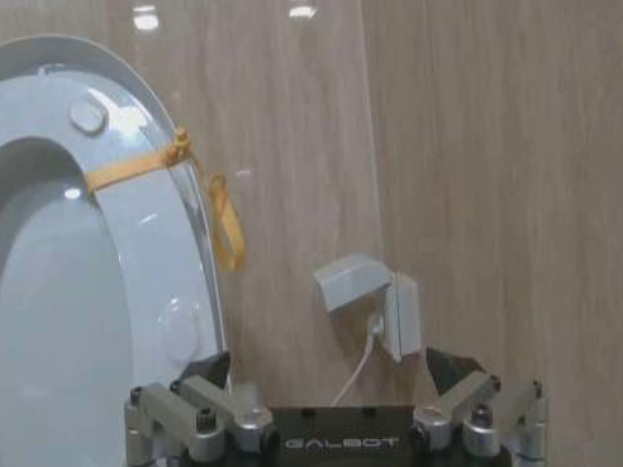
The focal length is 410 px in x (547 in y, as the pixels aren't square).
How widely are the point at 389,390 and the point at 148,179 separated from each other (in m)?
0.55

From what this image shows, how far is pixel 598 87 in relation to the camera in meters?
0.30

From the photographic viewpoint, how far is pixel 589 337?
1.071ft

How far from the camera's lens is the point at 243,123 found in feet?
2.50

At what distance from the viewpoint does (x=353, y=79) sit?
0.80 meters

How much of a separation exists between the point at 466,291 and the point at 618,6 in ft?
0.95

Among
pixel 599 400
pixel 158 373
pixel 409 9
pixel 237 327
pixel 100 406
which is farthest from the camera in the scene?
pixel 237 327

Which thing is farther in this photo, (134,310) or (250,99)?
(250,99)

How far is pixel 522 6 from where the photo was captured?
37.1cm

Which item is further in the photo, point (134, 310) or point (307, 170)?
point (307, 170)

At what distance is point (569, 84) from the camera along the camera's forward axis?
325mm

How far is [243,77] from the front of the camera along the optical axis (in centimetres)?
76.5

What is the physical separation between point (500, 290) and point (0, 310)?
0.53 meters

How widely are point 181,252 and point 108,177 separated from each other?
9.2 cm

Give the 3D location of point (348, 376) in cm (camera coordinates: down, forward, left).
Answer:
(20.5, 77.9, -7.1)

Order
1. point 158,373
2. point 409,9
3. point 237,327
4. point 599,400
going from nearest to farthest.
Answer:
point 599,400 < point 158,373 < point 409,9 < point 237,327

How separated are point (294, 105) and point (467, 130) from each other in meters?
0.38

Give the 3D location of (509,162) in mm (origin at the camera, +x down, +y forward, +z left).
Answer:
(-53, 407, -197)

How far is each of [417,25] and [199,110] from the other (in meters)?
0.40

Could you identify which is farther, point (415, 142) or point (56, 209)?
point (415, 142)

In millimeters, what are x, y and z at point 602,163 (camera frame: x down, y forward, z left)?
(-39, 301, -216)

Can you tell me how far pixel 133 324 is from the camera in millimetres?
389

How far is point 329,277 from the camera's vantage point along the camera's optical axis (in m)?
0.64
